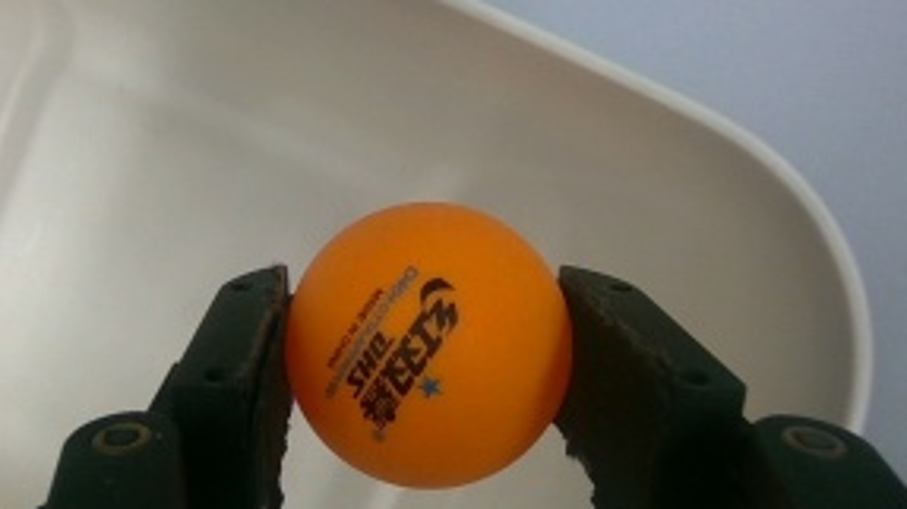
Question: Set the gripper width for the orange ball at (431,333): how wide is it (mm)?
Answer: About 38 millimeters.

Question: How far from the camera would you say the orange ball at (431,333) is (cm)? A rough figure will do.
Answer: Approximately 8 centimeters.

